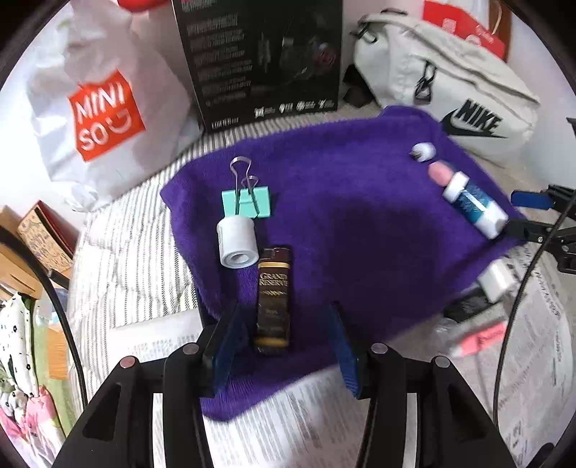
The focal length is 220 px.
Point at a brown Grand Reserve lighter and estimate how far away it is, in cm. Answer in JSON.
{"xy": [274, 299], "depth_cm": 14.8}
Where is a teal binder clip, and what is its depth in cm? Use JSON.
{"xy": [247, 202], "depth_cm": 18.8}
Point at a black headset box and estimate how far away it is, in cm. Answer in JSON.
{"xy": [263, 61], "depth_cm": 20.8}
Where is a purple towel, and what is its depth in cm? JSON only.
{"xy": [342, 216], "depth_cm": 19.1}
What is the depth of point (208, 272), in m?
0.146
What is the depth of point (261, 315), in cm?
14.3
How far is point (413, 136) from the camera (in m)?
0.235
